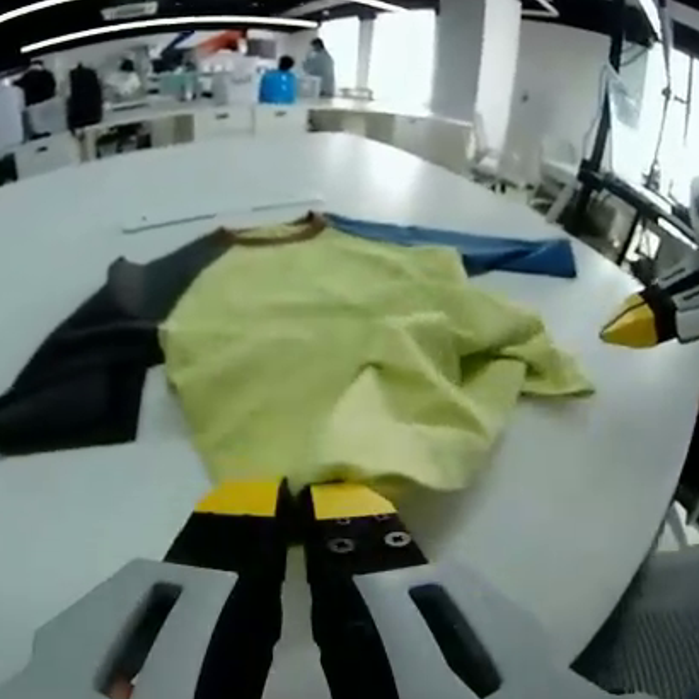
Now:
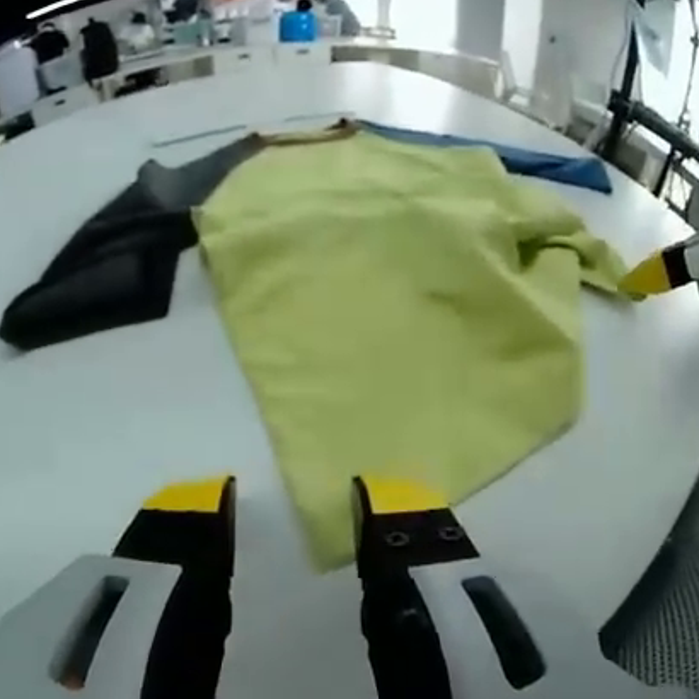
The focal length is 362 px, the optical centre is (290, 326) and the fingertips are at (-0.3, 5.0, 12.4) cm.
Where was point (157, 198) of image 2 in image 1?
[125, 305]
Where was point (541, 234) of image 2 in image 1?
[492, 346]
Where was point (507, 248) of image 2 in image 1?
[457, 371]
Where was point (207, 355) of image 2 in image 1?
[171, 478]
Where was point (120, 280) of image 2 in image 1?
[88, 401]
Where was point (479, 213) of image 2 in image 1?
[436, 328]
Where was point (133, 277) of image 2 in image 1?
[101, 397]
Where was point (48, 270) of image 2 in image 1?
[21, 375]
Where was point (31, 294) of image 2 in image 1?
[5, 403]
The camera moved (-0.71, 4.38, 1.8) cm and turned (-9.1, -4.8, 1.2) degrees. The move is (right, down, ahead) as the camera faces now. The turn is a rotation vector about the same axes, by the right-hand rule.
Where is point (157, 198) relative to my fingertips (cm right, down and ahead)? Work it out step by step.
Match in image 1: (125, 305)
Lens distortion: too large to triangulate
Depth by eye ≈ 26.0 cm
Right of the camera ≈ -10.5 cm
Down from the camera ≈ -10.1 cm
Offset = (right, down, depth) − fingertips = (-10.5, -10.1, 26.0) − (-0.3, 5.0, 12.4) = (-10.2, -15.1, 13.6) cm
Would closing now pinch that exact spot? no
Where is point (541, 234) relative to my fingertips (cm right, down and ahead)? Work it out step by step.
Match in image 1: (492, 346)
Lens distortion: too large to triangulate
Depth by eye ≈ 22.9 cm
Right of the camera ≈ 19.8 cm
Down from the camera ≈ -7.3 cm
Offset = (right, down, depth) − fingertips = (19.8, -7.3, 22.9) − (-0.3, 5.0, 12.4) = (20.1, -12.3, 10.5) cm
Would closing now pinch that exact spot? no
